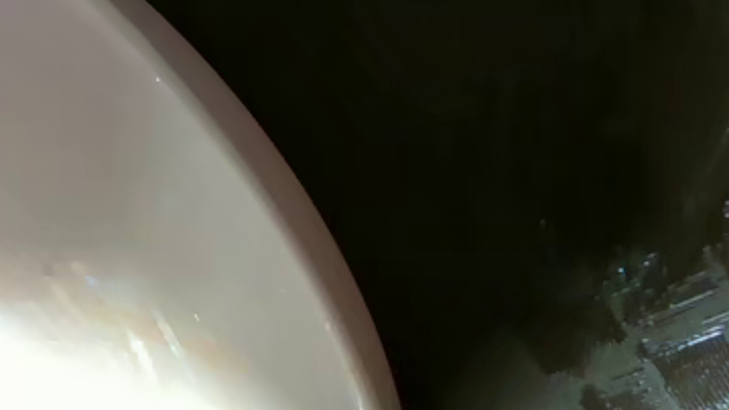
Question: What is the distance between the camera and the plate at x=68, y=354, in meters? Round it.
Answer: 0.11

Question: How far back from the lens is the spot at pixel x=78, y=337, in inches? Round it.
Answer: 4

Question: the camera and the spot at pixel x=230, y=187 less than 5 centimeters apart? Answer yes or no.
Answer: no

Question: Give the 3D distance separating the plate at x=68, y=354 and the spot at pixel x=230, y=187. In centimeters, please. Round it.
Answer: 5

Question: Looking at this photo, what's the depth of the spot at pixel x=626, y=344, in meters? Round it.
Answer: 0.08

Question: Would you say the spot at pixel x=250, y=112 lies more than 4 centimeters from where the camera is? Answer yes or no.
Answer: yes

